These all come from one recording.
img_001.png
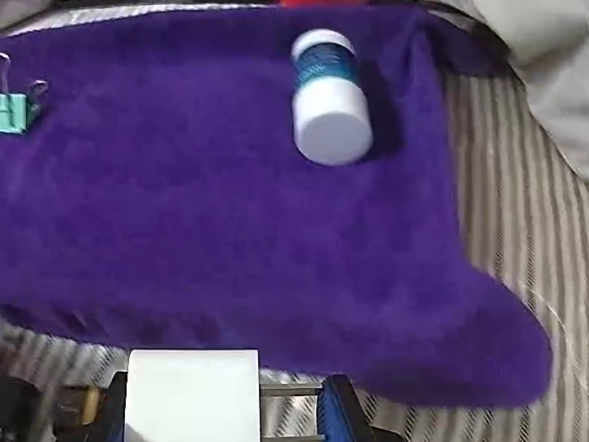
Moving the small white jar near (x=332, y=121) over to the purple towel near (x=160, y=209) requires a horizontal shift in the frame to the left.
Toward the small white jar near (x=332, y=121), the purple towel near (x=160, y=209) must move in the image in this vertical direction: up.
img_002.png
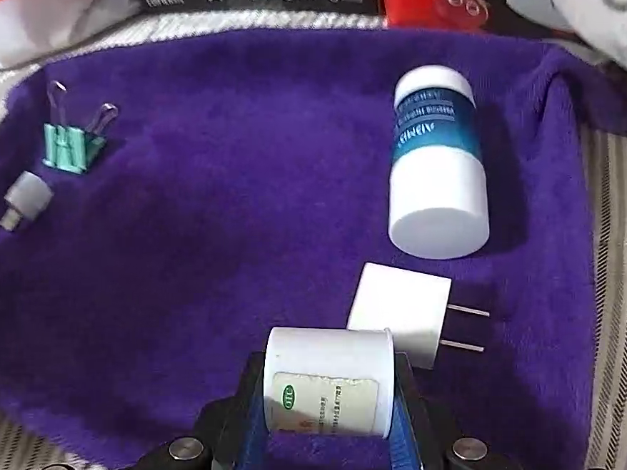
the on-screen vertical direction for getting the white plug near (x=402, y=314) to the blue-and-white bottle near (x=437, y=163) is up
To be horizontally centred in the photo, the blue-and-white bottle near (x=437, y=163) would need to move left.
